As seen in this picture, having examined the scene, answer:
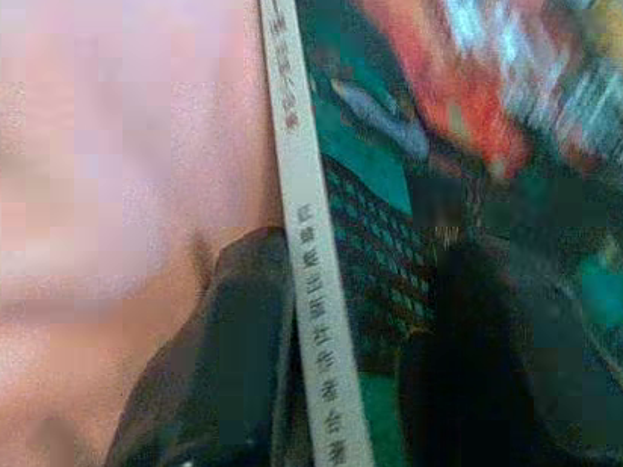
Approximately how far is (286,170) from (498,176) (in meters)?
0.054

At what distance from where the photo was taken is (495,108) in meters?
0.144

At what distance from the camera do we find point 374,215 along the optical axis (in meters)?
0.097

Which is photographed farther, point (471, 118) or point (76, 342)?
point (471, 118)

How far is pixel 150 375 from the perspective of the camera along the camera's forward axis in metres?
0.070

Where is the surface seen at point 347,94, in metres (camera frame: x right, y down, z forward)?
(0.006, -0.025, 0.109)

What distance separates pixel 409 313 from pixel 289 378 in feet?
0.073

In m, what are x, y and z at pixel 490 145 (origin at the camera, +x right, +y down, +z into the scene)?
(0.040, -0.019, 0.134)

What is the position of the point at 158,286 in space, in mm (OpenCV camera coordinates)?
(-23, 8, 92)

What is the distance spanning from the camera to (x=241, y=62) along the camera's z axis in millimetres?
116

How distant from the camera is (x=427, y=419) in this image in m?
0.079

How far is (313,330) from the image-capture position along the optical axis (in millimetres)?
81

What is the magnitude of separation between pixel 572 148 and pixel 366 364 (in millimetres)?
107

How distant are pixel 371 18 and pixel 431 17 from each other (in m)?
0.025

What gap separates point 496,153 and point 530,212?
15 millimetres

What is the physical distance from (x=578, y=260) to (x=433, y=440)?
6.9cm

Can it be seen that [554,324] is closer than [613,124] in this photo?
Yes

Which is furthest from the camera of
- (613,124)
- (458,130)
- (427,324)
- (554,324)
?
(613,124)

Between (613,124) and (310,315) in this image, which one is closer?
(310,315)

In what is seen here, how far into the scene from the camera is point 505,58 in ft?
0.527

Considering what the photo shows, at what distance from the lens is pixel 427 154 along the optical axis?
116 mm

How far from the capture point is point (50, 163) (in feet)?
0.293

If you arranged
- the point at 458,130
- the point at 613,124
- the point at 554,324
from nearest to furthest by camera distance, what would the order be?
the point at 554,324
the point at 458,130
the point at 613,124
